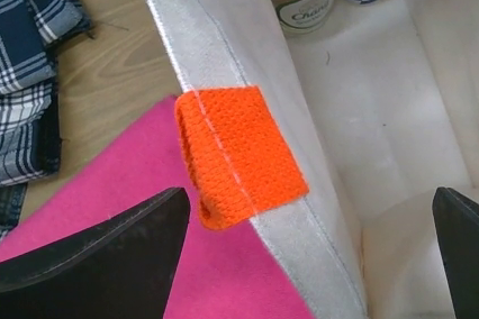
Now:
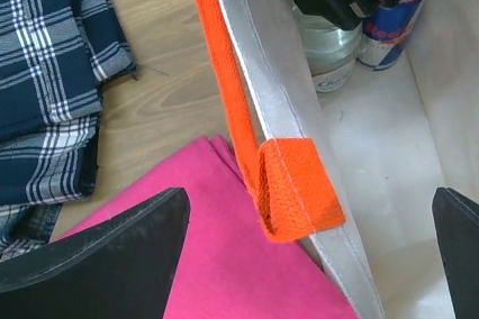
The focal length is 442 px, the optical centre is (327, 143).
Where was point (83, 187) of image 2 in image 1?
[46, 163]
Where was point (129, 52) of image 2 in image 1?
[80, 7]
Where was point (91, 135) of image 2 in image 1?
[47, 105]
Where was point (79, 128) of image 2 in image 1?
[33, 98]
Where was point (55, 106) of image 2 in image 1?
[0, 75]
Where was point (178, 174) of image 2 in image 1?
[145, 140]
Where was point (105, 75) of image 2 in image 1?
[54, 36]
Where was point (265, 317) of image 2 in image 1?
[260, 289]
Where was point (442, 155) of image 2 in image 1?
[445, 94]
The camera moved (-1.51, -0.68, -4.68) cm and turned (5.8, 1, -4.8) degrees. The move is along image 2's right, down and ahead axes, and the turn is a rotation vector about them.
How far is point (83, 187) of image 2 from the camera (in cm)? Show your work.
Match in image 1: (46, 163)
Lens distortion: small
With the camera's turn undone = (46, 163) rotated by (-5.8, -1, 4.8) degrees = (30, 184)
Disparity in x = 30 - 83 = -53 px
Pixels from centre = 30 - 327 = -297 px
Depth = (focal length · move right - pixels from centre · move ahead) / disparity = (442 · (-1.51) - (-297) · (-4.68)) / (-53) = (-667.42 - 1389.96) / (-53) = -2057.38 / (-53) = 38.8 cm
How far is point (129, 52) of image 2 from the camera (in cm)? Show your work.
Match in image 1: (80, 7)
Lens distortion: small
With the camera's turn undone = (80, 7) rotated by (-5.8, -1, 4.8) degrees = (87, 34)
Disparity in x = 87 - 129 = -42 px
Pixels from centre = 87 - 327 = -240 px
Depth = (focal length · move right - pixels from centre · move ahead) / disparity = (442 · (-1.51) - (-240) · (-4.68)) / (-42) = (-667.42 - 1123.2) / (-42) = -1790.62 / (-42) = 42.6 cm
